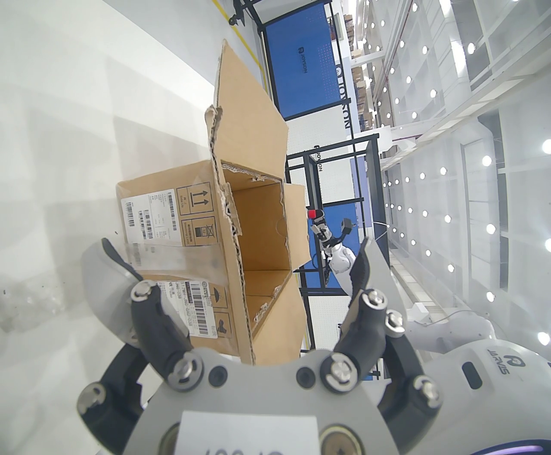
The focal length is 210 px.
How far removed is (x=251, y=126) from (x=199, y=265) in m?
0.198

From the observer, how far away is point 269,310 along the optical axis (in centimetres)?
33.6

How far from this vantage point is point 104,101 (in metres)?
0.267

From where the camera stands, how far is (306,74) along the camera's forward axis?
2.882 m

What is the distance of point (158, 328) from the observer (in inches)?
2.72

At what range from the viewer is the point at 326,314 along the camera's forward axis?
323.8 cm

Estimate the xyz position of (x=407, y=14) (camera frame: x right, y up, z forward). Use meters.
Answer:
(2.603, 3.921, 3.290)

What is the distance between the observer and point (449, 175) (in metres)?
4.290

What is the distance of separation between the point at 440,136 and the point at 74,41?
20.177 feet

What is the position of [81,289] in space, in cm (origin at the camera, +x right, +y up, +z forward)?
(-20.9, -6.7, 22.6)

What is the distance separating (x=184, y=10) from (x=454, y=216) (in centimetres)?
575.3

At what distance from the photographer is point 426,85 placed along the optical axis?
397.8 cm

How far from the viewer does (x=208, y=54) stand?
1.721 meters

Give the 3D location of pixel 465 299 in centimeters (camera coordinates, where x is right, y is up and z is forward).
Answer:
(442.7, -148.2, 422.7)

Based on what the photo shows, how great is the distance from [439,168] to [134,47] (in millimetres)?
6092

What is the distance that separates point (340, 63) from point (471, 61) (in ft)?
8.189

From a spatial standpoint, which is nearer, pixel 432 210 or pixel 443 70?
pixel 443 70

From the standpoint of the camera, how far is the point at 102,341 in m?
0.239

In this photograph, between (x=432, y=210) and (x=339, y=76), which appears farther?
(x=432, y=210)

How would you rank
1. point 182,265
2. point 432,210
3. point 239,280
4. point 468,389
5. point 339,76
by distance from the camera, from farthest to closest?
point 432,210
point 339,76
point 468,389
point 182,265
point 239,280

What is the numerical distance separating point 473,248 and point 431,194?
1.504 meters

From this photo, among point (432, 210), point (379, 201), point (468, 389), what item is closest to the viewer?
point (468, 389)

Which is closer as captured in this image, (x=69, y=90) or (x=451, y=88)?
(x=69, y=90)
